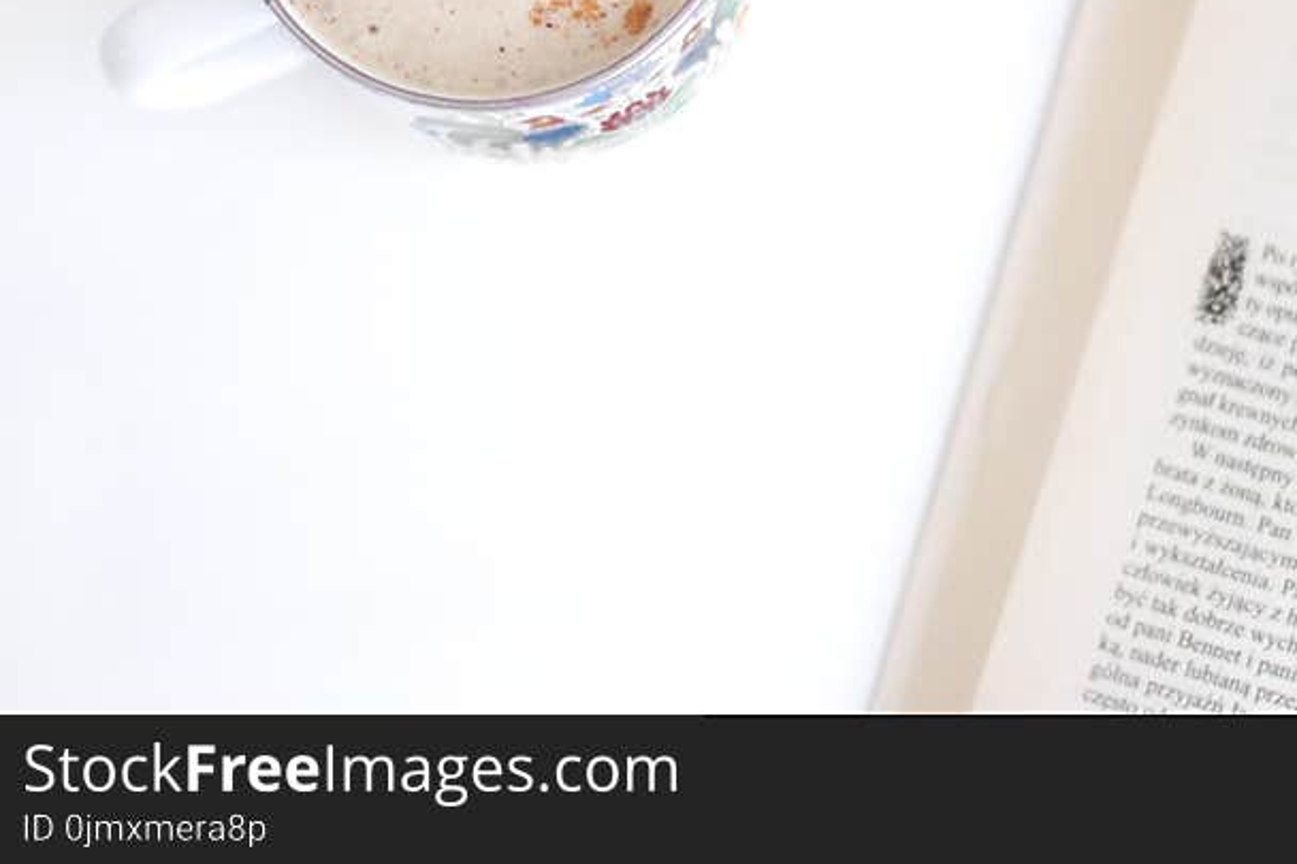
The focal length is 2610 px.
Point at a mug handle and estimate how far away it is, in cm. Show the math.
Position in the image: (197, 43)
Edge pixels: (105, 60), (286, 30)
Size in pixels = √((286 − 105)² + (60 − 30)²) = 183 px
Real size ≈ 3.0 cm
Depth = focal length × real size ÷ size in pixels = 2610 × 3.0 ÷ 183 = 42.8 cm
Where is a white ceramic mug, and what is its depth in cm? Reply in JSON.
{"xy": [276, 43], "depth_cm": 43.9}
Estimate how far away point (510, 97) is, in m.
0.420
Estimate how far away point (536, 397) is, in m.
0.505
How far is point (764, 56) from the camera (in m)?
0.509
